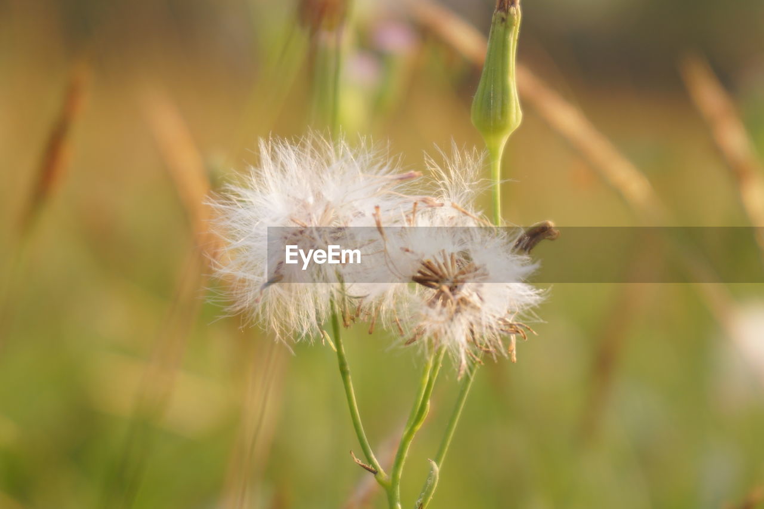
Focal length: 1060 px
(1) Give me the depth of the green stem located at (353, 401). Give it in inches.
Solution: 4in
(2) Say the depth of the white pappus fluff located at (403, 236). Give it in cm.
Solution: 10cm
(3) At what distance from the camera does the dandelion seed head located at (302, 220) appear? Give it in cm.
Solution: 10cm
